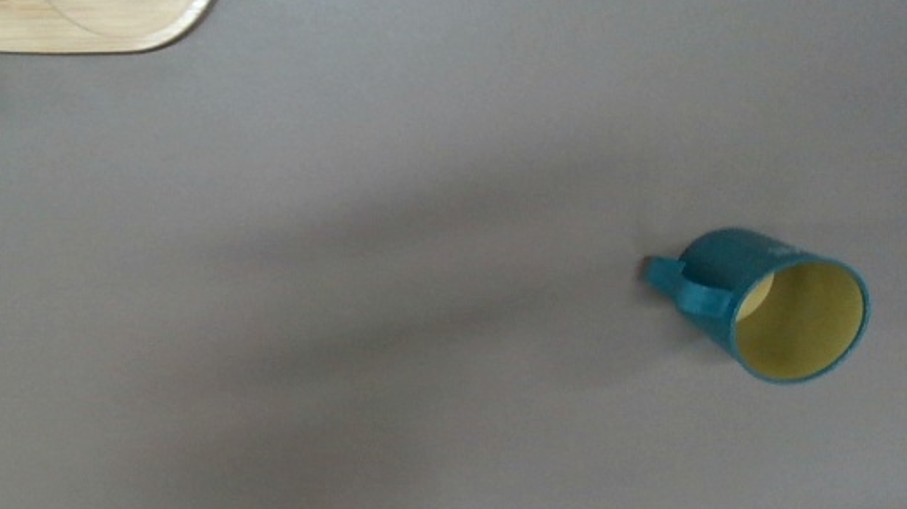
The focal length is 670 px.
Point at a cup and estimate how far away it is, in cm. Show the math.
Position in the image: (786, 309)
Endpoints: (703, 235), (844, 358)
Apparent span = sqrt((844 - 703)^2 + (358 - 235)^2) = 187 px
Physical span ≈ 11.6 cm
Depth = focal length * physical span / apparent span = 670 * 11.6 / 187 = 41.6 cm
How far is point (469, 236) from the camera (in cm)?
47.3
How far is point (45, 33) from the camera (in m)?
0.419
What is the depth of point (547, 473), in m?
0.547
